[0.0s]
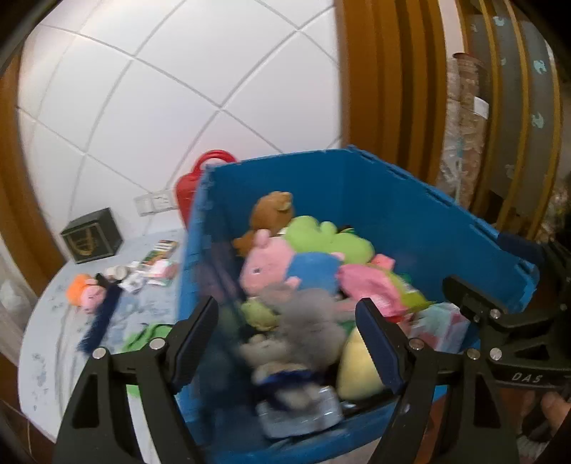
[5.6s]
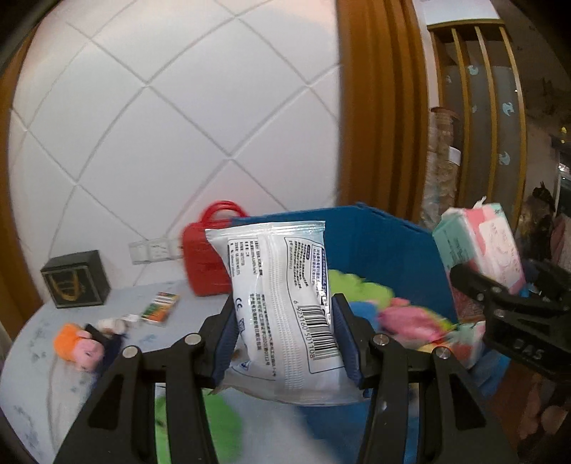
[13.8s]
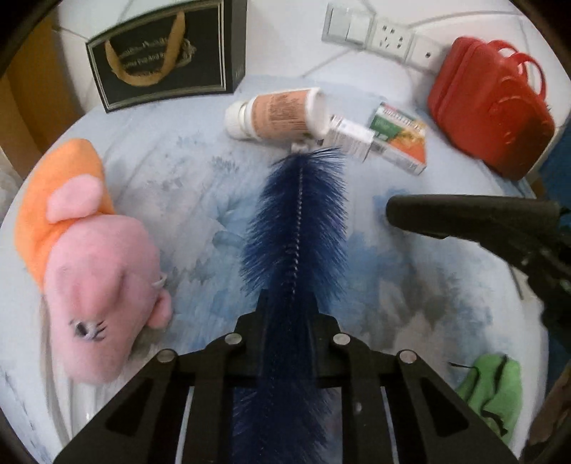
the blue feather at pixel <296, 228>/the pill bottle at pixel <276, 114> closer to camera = the blue feather
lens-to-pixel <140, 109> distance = 0.264 meters
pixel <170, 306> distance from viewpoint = 0.130 meters
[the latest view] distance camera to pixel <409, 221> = 0.150 meters
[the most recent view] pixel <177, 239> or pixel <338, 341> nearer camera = pixel <338, 341>
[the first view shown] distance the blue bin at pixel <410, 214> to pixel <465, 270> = 0.156 meters
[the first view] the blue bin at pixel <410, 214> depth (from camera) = 0.373 meters
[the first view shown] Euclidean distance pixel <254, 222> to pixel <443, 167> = 0.889 meters
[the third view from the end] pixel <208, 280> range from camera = 0.220 meters
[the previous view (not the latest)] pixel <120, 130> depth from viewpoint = 0.504 meters
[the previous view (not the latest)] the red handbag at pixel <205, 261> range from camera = 0.627 meters
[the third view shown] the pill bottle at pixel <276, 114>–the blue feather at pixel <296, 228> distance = 0.111 meters
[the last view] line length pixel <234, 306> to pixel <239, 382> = 0.079 meters
